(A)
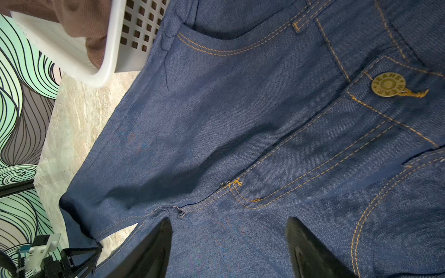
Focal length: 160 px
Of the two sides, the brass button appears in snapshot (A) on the right.
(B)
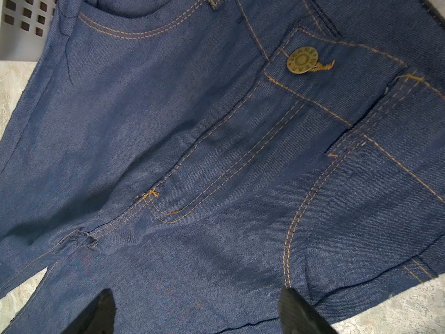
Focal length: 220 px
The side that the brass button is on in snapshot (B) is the right.
